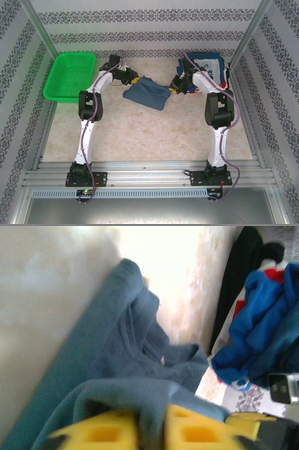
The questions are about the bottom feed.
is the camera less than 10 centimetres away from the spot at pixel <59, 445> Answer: yep
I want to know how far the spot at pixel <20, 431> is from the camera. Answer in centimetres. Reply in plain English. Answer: Maybe 11.1 centimetres.
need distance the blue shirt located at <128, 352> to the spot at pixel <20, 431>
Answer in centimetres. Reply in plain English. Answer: Around 8.6 centimetres, point to point.
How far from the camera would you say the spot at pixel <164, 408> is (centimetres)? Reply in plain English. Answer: Somewhere near 7.5 centimetres.
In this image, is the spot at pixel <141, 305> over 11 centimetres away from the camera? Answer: yep
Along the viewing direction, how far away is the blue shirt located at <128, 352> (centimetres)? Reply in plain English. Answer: Looks like 16.6 centimetres.
